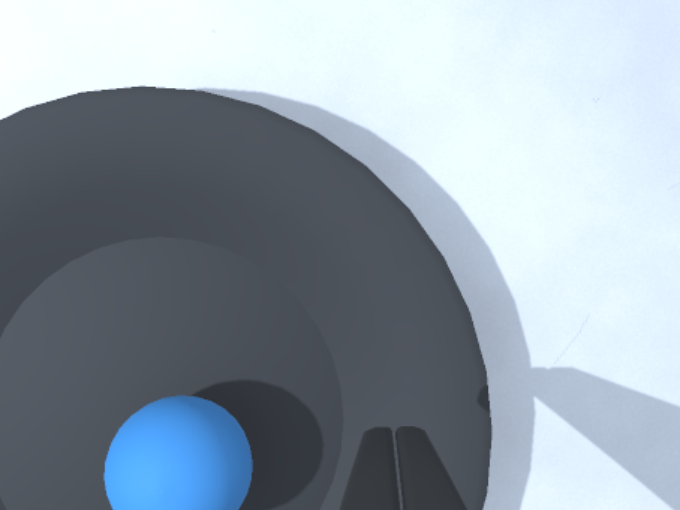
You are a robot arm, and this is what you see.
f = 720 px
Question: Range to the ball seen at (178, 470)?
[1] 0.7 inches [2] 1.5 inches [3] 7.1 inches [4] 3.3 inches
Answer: 3

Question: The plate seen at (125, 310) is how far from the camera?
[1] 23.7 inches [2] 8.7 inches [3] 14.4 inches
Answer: 2

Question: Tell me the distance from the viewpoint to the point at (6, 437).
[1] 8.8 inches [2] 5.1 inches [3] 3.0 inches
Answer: 1

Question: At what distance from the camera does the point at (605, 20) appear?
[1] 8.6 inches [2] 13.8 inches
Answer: 1

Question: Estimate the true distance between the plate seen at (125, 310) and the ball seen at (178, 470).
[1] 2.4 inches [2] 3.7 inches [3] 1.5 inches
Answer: 1

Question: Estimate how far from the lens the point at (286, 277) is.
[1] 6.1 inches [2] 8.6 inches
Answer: 2

